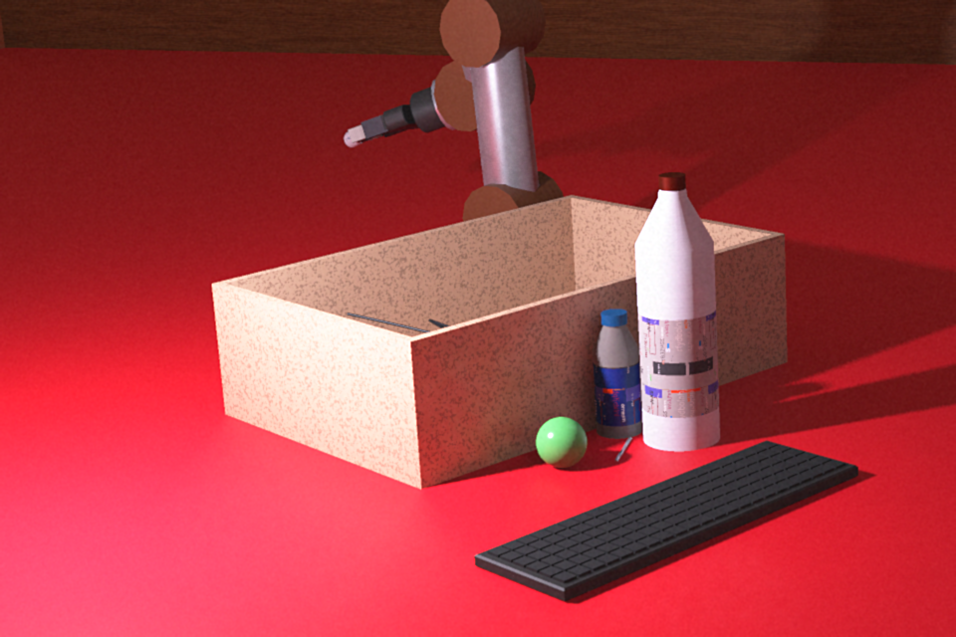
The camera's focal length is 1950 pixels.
[request] From where the camera stands, is the point at <115, 1> or the bottle at <616, 378> closer? Answer in a sentence.
[reply] The bottle at <616, 378> is nearer the lens.
[request] What depth does the camera see the ball at <561, 442> at? Answer in a sentence.
[reply] It's roughly 2.15 m from the lens.
[request] Where along the depth axis is the point at <793, 393>, counting from the camera? Answer in a sentence.
[reply] I'd say 2.38 m.
